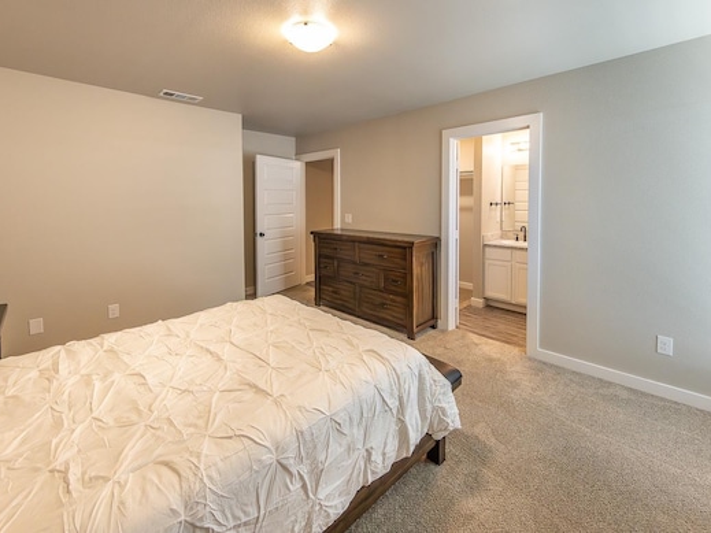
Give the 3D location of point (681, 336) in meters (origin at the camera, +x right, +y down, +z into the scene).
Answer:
(2.23, 0.48, 2.54)

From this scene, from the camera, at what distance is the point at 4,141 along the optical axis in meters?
2.79

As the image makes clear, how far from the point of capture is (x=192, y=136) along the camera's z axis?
3.84 metres

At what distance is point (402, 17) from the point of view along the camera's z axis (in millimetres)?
2062

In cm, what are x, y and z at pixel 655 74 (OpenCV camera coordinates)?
(203, -130, 251)

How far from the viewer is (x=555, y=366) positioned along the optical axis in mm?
3113

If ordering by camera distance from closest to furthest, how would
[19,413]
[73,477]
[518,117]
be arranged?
[73,477] < [19,413] < [518,117]

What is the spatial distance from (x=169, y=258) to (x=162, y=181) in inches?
30.5

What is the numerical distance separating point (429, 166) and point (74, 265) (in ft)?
11.4

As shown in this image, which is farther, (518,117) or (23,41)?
(518,117)

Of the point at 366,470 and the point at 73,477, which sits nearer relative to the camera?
the point at 73,477

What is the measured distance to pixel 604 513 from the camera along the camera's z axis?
164 cm

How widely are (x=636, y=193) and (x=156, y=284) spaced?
422 cm

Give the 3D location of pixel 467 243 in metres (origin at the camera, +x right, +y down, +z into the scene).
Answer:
(1.76, -0.37, 5.81)

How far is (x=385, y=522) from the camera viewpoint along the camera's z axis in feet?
5.18

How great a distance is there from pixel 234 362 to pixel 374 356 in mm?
644

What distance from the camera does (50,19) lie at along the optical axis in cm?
207

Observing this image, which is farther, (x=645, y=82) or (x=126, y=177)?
(x=126, y=177)

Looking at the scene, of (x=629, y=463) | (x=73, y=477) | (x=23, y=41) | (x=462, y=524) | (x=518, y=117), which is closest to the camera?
(x=73, y=477)

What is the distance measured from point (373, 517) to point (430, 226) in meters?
2.91

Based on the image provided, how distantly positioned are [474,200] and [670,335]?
2.73 metres

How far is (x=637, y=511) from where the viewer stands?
1.65m

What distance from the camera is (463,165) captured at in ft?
18.4
